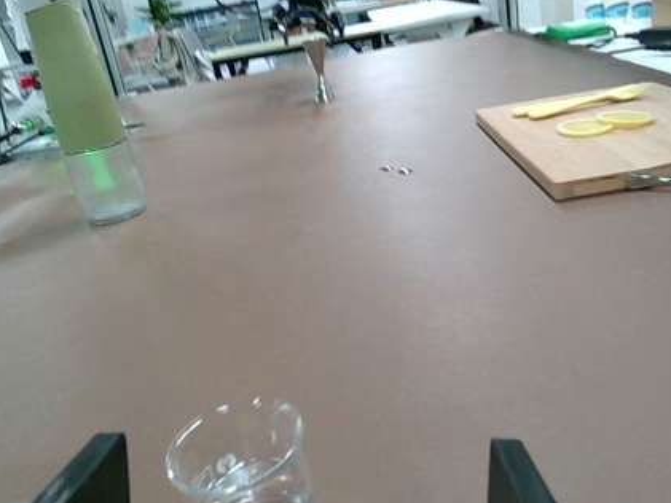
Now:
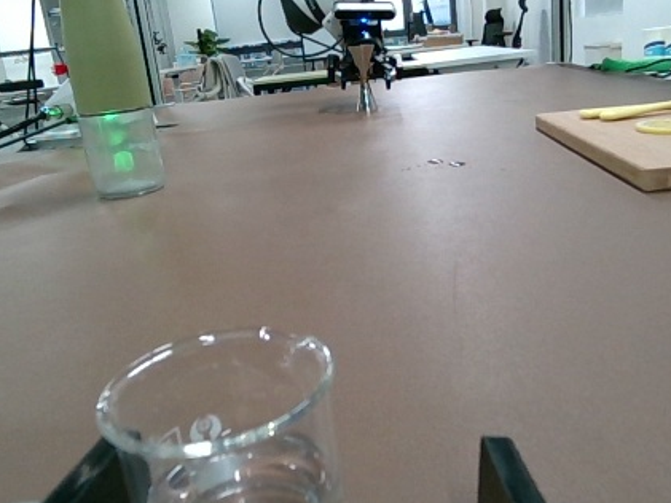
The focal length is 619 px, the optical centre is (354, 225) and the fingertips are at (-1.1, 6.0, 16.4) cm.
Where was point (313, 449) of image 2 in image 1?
[296, 470]
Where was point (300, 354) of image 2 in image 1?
[281, 415]
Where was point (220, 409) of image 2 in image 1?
[234, 449]
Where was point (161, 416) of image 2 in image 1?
[199, 463]
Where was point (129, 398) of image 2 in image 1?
[180, 459]
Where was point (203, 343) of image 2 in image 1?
[220, 412]
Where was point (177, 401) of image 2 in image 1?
[207, 450]
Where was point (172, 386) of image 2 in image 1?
[203, 442]
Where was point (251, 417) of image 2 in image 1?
[257, 448]
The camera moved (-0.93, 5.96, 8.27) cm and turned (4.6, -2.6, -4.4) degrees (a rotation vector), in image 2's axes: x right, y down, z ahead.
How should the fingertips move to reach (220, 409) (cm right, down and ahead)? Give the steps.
In image 1: (234, 449)
Lens distortion: small
Corrected for the turn = (234, 449) rotated by (-4.6, 2.6, 4.4) degrees = (240, 496)
Parallax in y = 496 - 409 = 87 px
Pixels from centre = 496 - 225 = 271 px
Depth = (focal length * move down - pixels from centre * move ahead) / parallax = (619 * 5.96 - 271 * 8.27) / 87 = (3689.24 - 2241.17) / 87 = 1448.07 / 87 = 16.6 cm
Right of the camera = (x - centre x) * depth / focal length = (220 - 354) * 16.6 / 619 = -3.6 cm
Down from the camera = (y - centre y) * depth / focal length = (409 - 225) * 16.6 / 619 = 4.9 cm
From the fingertips = (right, down, depth) - fingertips = (-3.6, 4.9, 16.6) - (-1.1, 6.0, 16.4) = (-2.5, -1.1, 0.2) cm
Between the fingers? maybe
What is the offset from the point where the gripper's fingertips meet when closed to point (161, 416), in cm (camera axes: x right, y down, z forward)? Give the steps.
In image 1: (199, 463)
Lens distortion: small
Corrected for the turn = (199, 463) rotated by (-4.6, 2.6, 4.4) degrees = (204, 507)
Parallax in y = 507 - 416 = 91 px
Pixels from centre = 507 - 225 = 282 px
Depth = (focal length * move down - pixels from centre * move ahead) / parallax = (619 * 5.96 - 282 * 8.27) / 91 = (3689.24 - 2332.14) / 91 = 1357.1 / 91 = 14.9 cm
Right of the camera = (x - centre x) * depth / focal length = (161 - 354) * 14.9 / 619 = -4.6 cm
Down from the camera = (y - centre y) * depth / focal length = (416 - 225) * 14.9 / 619 = 4.6 cm
From the fingertips = (right, down, depth) - fingertips = (-4.6, 4.6, 14.9) - (-1.1, 6.0, 16.4) = (-3.5, -1.4, -1.5) cm
Between the fingers? maybe
